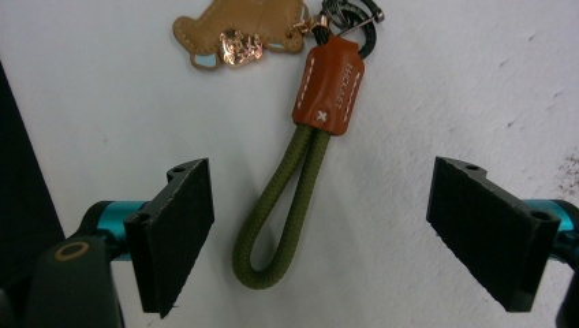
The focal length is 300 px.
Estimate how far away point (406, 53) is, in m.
0.134
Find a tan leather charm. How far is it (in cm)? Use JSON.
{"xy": [335, 64], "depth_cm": 12.0}
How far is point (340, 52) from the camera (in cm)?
12.1
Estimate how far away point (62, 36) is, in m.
0.128
